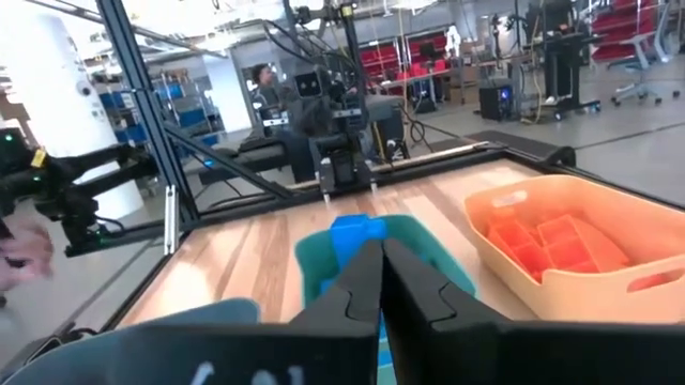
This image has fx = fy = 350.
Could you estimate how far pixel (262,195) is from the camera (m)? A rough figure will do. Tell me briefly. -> Measured from the camera, pixel (262,195) is 0.85 m away.
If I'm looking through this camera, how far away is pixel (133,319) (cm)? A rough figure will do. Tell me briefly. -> The range from the camera to pixel (133,319) is 47 cm.
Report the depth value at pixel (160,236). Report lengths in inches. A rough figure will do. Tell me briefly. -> From where the picture was taken, pixel (160,236) is about 30 in away.
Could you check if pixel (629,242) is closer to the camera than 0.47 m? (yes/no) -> Yes.
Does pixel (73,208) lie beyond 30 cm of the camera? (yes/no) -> Yes.
